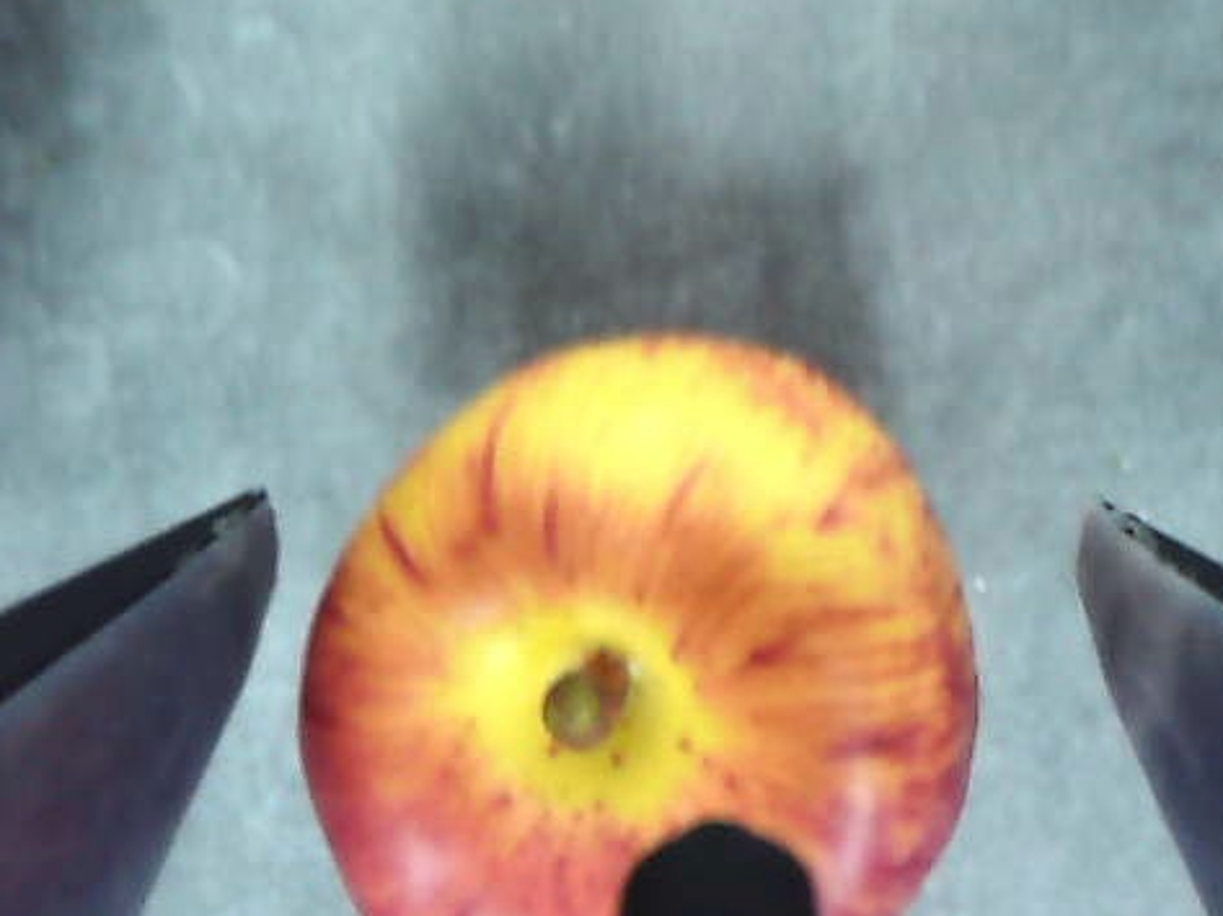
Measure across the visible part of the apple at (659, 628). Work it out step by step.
Physical size ≈ 6.6 cm
Edge pixels: (311, 628), (968, 628)
Size in the image = 968 − 311 = 657 px
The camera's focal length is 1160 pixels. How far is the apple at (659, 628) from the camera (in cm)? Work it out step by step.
Distance from the camera = focal length × physical size / size in the image = 1160 × 6.6 / 657 = 11.7 cm
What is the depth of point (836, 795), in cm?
10.6
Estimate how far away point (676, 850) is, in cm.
9.2
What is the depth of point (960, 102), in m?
0.175
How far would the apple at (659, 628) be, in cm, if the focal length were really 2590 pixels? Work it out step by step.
Distance from the camera = focal length × physical size / size in the image = 2590 × 6.6 / 657 = 26.0 cm
